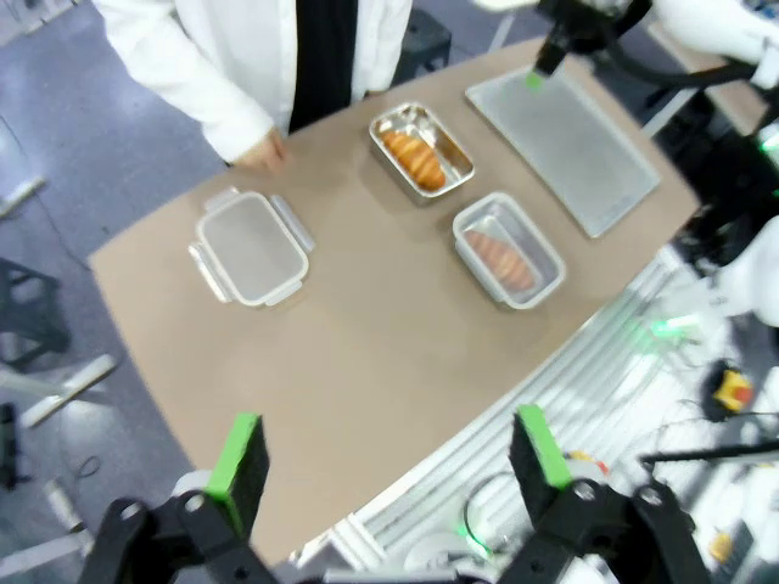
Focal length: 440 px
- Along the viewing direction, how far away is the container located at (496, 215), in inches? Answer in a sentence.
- From the lens, the container located at (496, 215) is about 30.1 inches away.
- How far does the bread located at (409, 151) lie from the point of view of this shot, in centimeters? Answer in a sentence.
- The bread located at (409, 151) lies at roughly 74.8 centimeters from the camera.
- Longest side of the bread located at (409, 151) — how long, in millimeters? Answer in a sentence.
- A ruler laid along the bread located at (409, 151) would read about 134 millimeters.
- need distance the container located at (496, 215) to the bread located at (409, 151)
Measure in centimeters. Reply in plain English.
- Straight-line distance, the container located at (496, 215) to the bread located at (409, 151): 19.1 centimeters.
